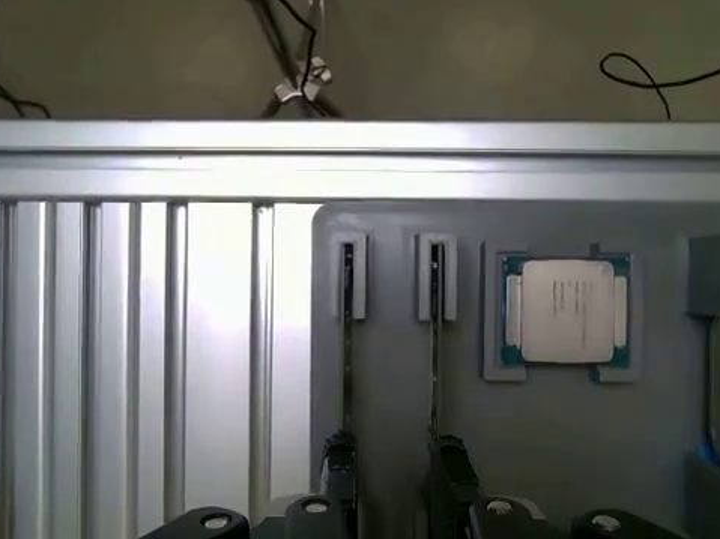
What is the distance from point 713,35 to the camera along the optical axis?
1108 millimetres

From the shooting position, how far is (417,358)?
25.5 cm

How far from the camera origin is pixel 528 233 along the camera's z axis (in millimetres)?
256

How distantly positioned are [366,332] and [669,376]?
0.131m

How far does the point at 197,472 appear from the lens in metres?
0.265

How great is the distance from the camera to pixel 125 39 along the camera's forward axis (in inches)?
44.35

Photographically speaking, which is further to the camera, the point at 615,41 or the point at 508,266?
the point at 615,41

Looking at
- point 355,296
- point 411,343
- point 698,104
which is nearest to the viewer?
point 355,296

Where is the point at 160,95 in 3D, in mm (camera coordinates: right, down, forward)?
(-381, -332, 1120)

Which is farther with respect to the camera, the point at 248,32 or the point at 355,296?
the point at 248,32

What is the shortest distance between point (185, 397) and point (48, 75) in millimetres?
1092

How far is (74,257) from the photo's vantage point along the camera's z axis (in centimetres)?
26.7

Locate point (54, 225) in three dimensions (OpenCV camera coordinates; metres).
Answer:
(-0.141, -0.020, 0.269)

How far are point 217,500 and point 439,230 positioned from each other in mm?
157

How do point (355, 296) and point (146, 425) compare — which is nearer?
point (355, 296)

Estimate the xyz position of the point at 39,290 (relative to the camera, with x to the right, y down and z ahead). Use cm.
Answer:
(-14.8, 1.0, 26.7)

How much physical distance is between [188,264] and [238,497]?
4.26 inches

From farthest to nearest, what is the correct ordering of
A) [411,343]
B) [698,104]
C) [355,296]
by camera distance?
[698,104]
[411,343]
[355,296]

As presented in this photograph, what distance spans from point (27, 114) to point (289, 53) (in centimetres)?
75.7

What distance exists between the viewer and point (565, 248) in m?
0.254

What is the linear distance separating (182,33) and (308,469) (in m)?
1.068

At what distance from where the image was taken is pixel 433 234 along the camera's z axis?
237 mm

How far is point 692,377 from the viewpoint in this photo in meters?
0.253
